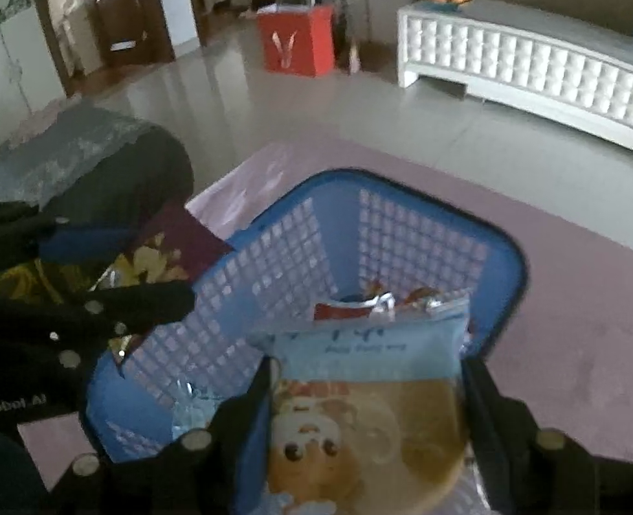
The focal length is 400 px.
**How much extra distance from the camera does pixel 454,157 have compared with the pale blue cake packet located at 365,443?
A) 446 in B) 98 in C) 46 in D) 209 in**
C)

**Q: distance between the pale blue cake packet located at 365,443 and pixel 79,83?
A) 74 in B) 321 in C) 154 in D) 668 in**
C)

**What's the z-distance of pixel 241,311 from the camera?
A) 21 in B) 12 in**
B)

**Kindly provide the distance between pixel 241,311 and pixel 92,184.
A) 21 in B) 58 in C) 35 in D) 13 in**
A)

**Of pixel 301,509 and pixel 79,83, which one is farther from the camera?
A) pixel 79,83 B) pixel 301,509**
A)

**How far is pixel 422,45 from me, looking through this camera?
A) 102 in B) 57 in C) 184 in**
B)

